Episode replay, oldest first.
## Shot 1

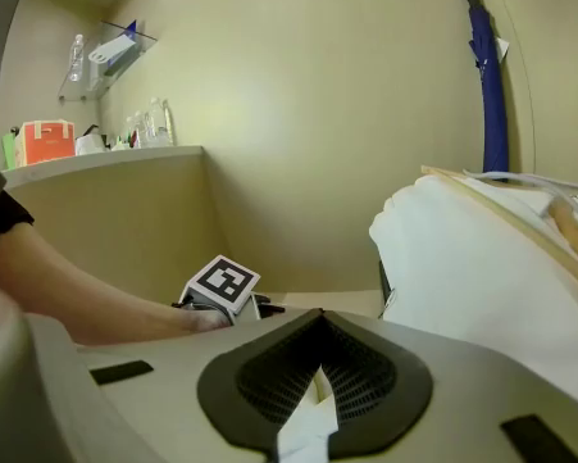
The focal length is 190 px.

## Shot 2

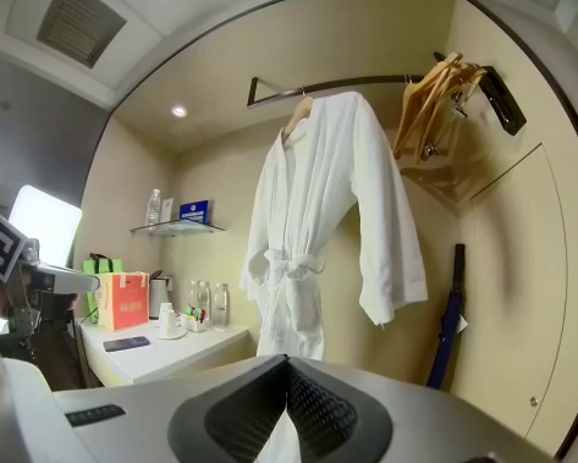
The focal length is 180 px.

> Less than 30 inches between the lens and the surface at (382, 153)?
Yes.
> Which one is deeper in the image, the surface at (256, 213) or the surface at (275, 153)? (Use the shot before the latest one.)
The surface at (256, 213).
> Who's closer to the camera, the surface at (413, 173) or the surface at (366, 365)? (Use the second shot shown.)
The surface at (366, 365).
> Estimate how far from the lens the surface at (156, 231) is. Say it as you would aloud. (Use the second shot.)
Forty inches.
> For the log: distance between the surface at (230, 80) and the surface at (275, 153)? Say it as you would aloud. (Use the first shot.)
Eleven inches.
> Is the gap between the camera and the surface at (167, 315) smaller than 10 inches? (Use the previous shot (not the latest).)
Yes.
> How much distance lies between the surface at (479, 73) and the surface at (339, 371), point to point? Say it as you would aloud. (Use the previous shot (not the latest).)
Twenty-six inches.
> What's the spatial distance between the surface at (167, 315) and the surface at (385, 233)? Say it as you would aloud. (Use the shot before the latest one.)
Thirteen inches.
